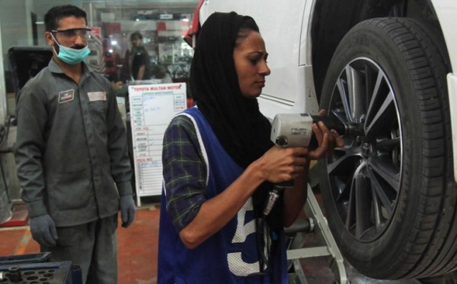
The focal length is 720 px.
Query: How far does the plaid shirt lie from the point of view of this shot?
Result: approximately 6.4 feet
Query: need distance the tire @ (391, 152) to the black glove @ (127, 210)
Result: approximately 4.6 feet
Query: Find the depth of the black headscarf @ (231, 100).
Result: approximately 6.6 feet
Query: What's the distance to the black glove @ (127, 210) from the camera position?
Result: approximately 10.3 feet
